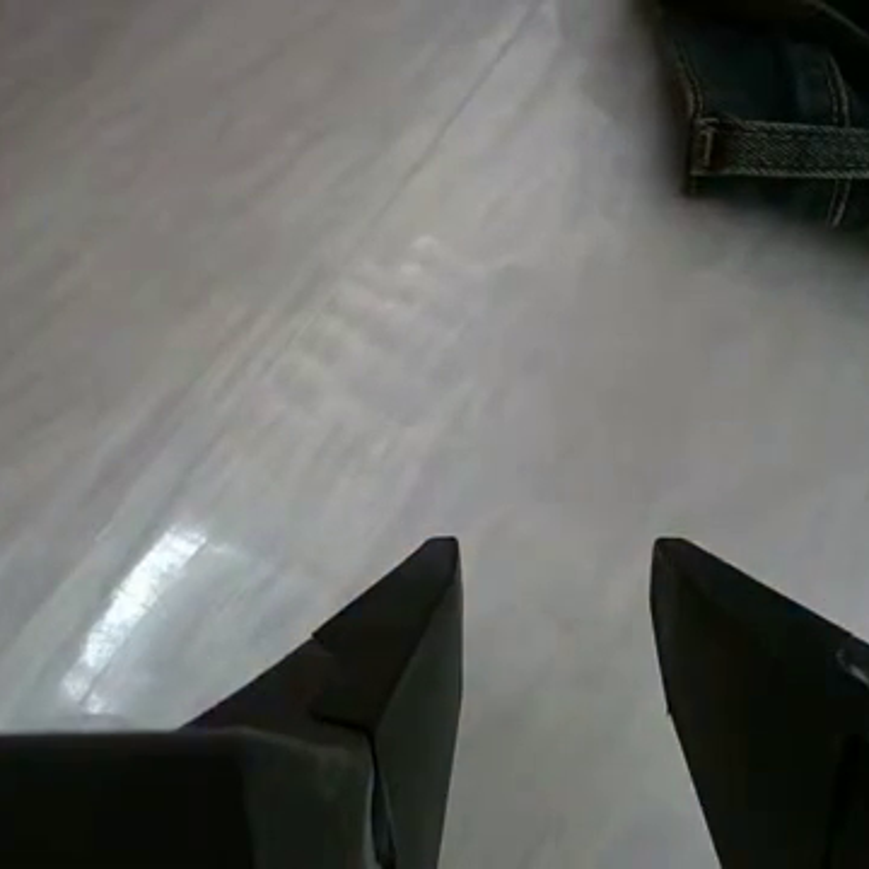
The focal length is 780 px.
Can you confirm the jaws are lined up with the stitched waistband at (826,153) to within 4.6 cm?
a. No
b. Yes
a
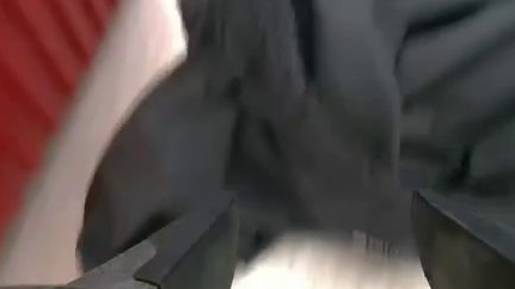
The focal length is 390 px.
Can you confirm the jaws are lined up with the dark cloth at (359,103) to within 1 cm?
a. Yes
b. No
b
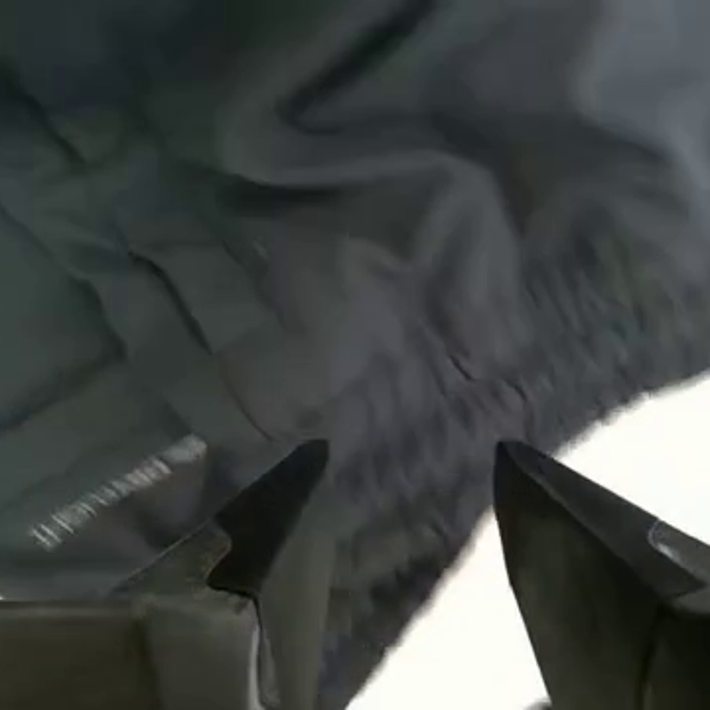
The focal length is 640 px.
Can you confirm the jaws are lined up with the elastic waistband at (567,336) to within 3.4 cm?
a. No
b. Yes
a
